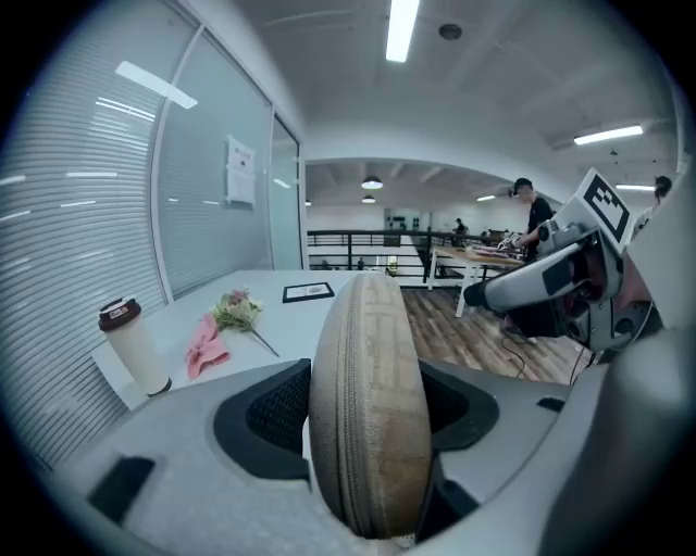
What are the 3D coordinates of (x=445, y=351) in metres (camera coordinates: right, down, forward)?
(0.834, 0.657, 1.291)

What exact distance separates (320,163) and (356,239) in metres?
1.654

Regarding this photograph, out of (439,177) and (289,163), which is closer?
(289,163)

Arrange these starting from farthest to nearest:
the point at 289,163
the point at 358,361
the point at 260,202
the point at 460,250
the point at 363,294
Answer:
the point at 460,250, the point at 289,163, the point at 260,202, the point at 363,294, the point at 358,361

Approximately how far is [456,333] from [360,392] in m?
1.885

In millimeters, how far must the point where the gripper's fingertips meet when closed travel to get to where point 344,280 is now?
728

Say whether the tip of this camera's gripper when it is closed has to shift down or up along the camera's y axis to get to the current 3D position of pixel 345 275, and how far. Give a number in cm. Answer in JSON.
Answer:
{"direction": "up", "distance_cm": 7.1}

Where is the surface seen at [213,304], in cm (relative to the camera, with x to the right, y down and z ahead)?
(-56.4, 10.7, 54.8)

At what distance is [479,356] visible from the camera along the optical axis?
1160mm

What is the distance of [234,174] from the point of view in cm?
90.0

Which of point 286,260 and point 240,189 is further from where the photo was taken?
point 286,260

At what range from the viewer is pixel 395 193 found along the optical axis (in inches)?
154.06

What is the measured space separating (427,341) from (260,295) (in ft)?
4.816

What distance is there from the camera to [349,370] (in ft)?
0.206

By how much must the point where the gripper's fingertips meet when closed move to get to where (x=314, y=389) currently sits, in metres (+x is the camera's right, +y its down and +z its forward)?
(-0.026, 0.000, -0.041)

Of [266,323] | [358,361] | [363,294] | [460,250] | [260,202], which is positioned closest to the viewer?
[358,361]

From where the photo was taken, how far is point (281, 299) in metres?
0.619

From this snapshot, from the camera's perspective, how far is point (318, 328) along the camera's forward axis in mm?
445

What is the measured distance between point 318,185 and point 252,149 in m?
3.044

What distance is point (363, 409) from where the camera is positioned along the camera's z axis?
0.164 feet

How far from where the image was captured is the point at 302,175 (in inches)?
85.45

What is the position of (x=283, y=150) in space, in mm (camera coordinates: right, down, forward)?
(-827, -1538, 1585)

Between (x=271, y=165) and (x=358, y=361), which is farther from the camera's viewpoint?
(x=271, y=165)

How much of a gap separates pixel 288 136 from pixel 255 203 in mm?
1285

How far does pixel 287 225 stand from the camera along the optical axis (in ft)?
6.370

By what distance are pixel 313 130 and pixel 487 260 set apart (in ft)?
10.064

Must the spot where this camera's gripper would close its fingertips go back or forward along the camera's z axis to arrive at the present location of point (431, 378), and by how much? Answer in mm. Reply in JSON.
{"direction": "back", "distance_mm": 45}
